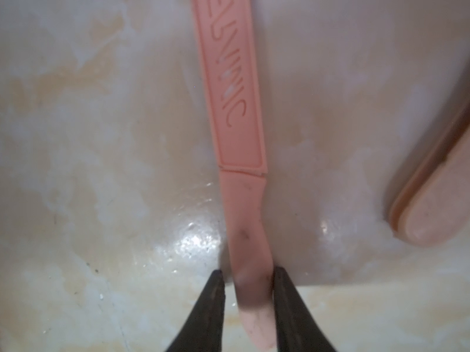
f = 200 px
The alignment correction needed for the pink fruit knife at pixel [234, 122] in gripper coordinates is 5 millimetres to the left and 70 millimetres up.
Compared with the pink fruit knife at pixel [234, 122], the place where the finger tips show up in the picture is lower.
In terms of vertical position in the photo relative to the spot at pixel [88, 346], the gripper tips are further up.
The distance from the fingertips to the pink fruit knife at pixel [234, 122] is 72 millimetres.
